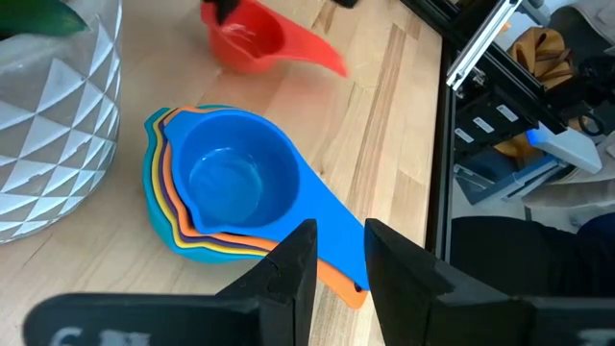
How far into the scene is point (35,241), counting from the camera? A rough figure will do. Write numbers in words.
sixteen centimetres

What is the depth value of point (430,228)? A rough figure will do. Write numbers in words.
thirty-one centimetres

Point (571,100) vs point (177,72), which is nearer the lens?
point (177,72)

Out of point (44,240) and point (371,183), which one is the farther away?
point (371,183)

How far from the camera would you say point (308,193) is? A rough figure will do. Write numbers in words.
eighteen centimetres

